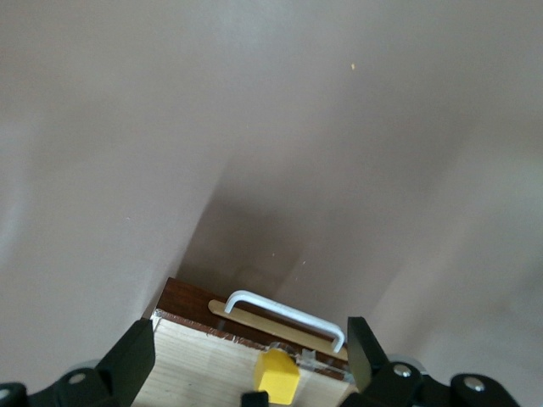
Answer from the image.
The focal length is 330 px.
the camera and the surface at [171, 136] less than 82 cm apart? yes
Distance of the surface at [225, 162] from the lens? approximately 49.5 cm
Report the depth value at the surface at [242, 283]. approximately 56.2 cm
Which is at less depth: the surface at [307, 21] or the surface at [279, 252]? the surface at [307, 21]
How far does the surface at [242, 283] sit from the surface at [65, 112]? approximately 37.1 cm
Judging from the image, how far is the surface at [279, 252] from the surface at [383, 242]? approximately 17.8 cm
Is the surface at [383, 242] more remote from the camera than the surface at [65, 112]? yes
